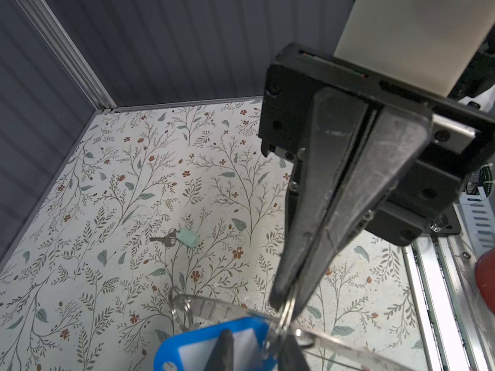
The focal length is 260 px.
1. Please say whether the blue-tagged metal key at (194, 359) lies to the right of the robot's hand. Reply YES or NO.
NO.
